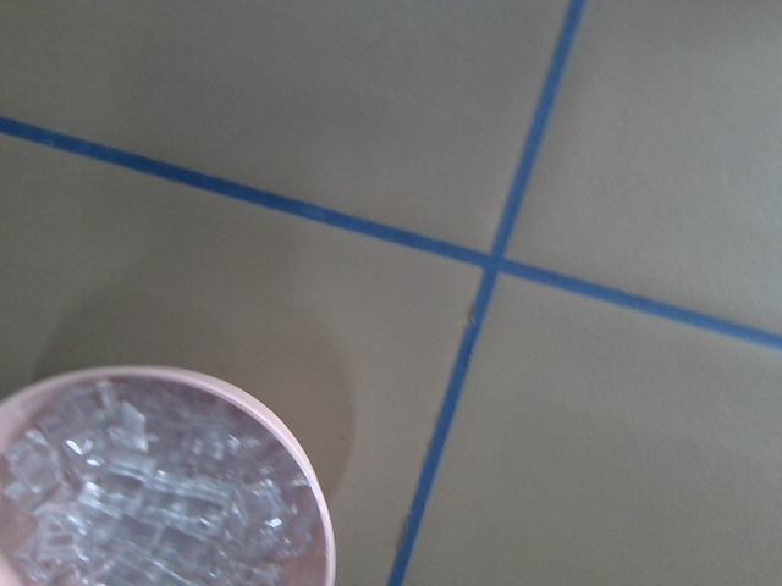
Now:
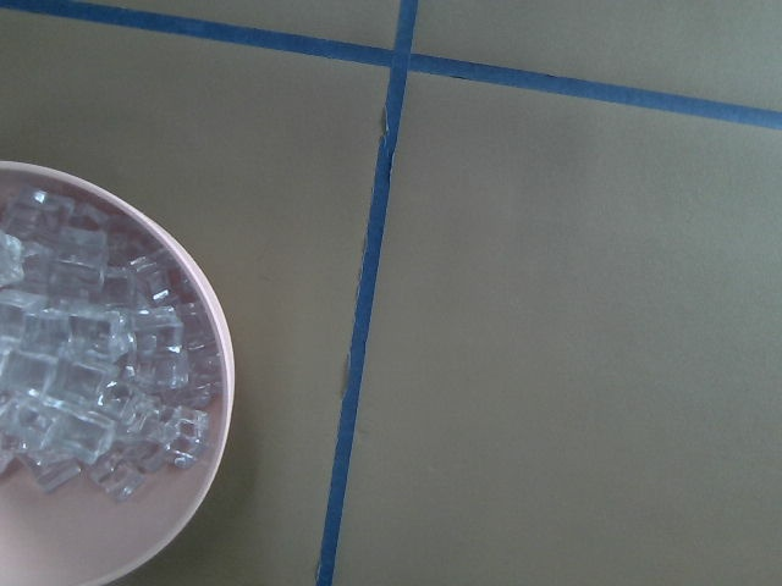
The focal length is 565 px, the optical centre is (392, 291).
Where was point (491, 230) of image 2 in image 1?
[551, 419]
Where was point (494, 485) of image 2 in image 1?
out of view
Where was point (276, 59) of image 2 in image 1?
[383, 248]
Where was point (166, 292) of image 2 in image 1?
[267, 467]
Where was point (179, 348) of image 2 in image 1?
[278, 521]
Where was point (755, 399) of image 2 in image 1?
out of view
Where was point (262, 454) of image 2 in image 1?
out of view
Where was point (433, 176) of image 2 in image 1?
[506, 366]
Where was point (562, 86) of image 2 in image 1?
[629, 303]
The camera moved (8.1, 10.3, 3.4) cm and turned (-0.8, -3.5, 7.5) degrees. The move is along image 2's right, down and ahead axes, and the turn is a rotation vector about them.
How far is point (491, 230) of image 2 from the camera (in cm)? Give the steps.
Same point in image 1: (551, 419)
Lens distortion: small
Without the rotation = (551, 419) rotated by (0.8, 3.5, -7.5) degrees = (604, 389)
Disparity in y = 389 − 230 = 159 px
Pixels from centre = 389 − 291 = 98 px
Depth = (focal length × move down − pixels from centre × move ahead) ÷ disparity = (565 × 10.3 − 98 × 3.4) ÷ 159 = (5819.5 − 333.2) ÷ 159 = 5486.3 ÷ 159 = 34.5 cm
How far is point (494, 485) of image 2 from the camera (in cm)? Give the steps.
Same point in image 1: out of view, so can't triangulate
Estimated depth ≈ 36.0 cm
